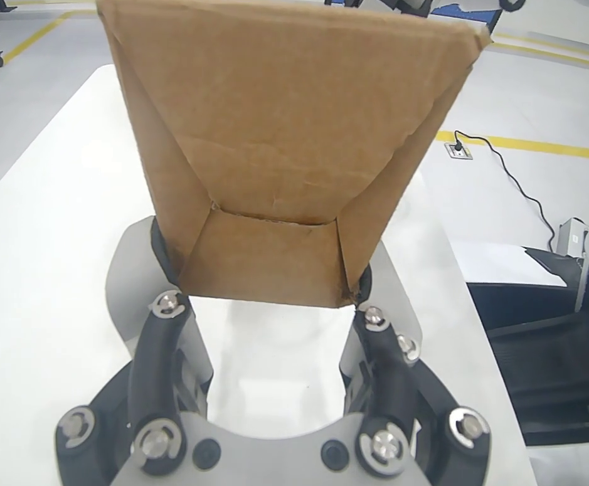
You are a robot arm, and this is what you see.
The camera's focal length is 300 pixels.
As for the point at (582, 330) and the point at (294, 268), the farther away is the point at (582, 330).
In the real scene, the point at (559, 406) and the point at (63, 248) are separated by eight hundred eighty-seven millimetres, point to point.
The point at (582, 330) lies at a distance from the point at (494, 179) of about one thousand one hundred twenty-one millimetres.
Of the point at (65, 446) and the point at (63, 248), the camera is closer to the point at (65, 446).
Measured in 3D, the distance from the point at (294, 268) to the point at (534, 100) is two thousand eight hundred four millimetres.
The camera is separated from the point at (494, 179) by one thousand five hundred fifteen millimetres.
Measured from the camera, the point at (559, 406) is five hundred eighty-five millimetres away.
